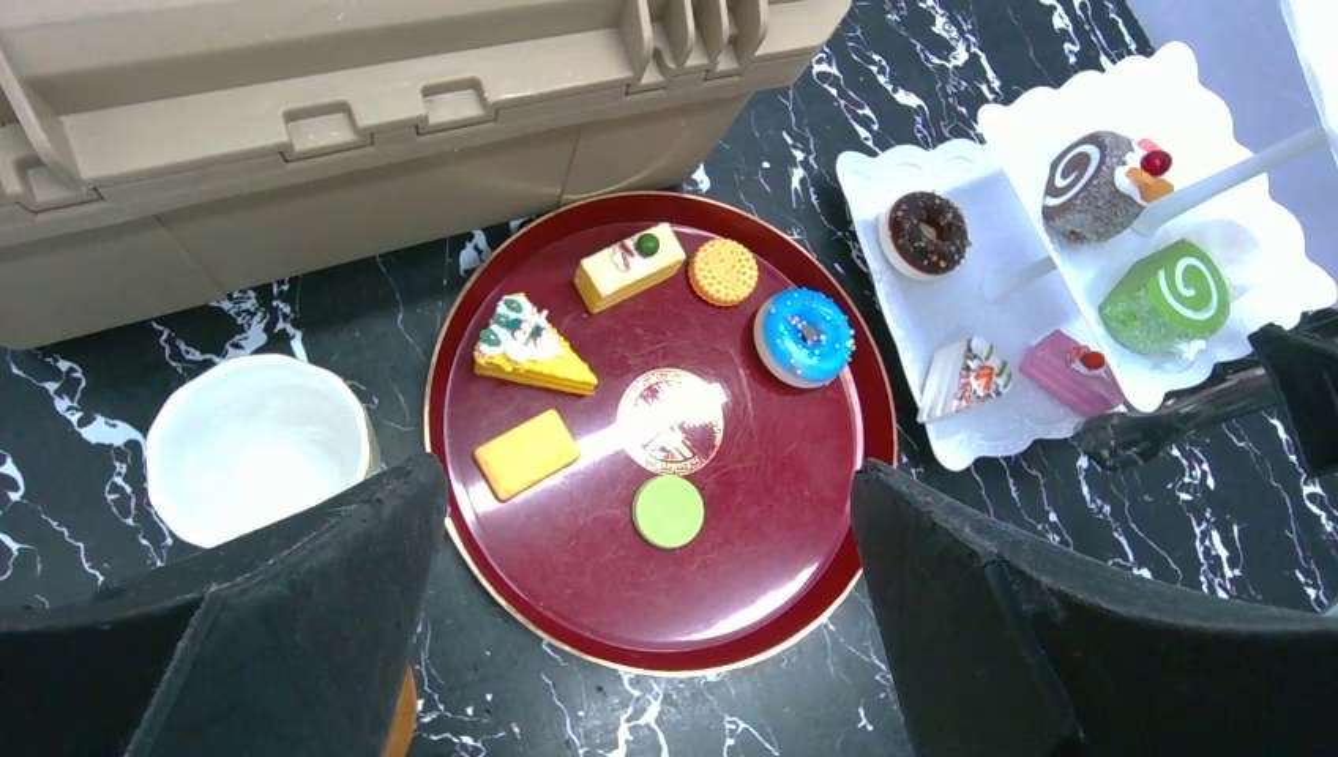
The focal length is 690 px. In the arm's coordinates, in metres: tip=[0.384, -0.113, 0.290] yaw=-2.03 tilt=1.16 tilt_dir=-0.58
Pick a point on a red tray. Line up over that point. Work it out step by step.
Red tray: pixel (690, 611)
Spot straight below the gripper: (520, 533)
Error right in the image ≈ 0.104 m
Error up in the image ≈ -0.044 m
Image right, in the arm's axes = (cos(yaw), sin(yaw)) = (cos(-2.03), sin(-2.03)) = (-0.443, -0.896)
Image up, in the arm's axes = (-sin(yaw), cos(yaw)) = (0.896, -0.443)
Move = error right × image right + error up × image up = 0.104 × (-0.443, -0.896) + (-0.044) × (0.896, -0.443) = (-0.085, -0.074) m
Goal = tip + move = (0.384, -0.113) + (-0.085, -0.074) = (0.299, -0.187) m
Distance to move = √((-0.085)² + (-0.074)²) = 0.113 m
Lined up before the move (within 0.02 m)? 0.113 ≥ 0.02, so no
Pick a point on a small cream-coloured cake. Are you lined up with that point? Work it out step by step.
Small cream-coloured cake: pixel (633, 264)
Spot straight below the gripper: (520, 533)
Error right in the image ≈ 0.056 m
Error up in the image ≈ 0.162 m
Image right, in the arm's axes = (cos(yaw), sin(yaw)) = (cos(-2.03), sin(-2.03)) = (-0.443, -0.896)
Image up, in the arm's axes = (-sin(yaw), cos(yaw)) = (0.896, -0.443)
Move = error right × image right + error up × image up = 0.056 × (-0.443, -0.896) + 0.162 × (0.896, -0.443) = (0.120, -0.122) m
Goal = tip + move = (0.384, -0.113) + (0.120, -0.122) = (0.504, -0.235) m
Distance to move = √(0.120² + (-0.122)²) = 0.171 m
Lined up (within 0.02 m)? 0.171 ≥ 0.02, so no
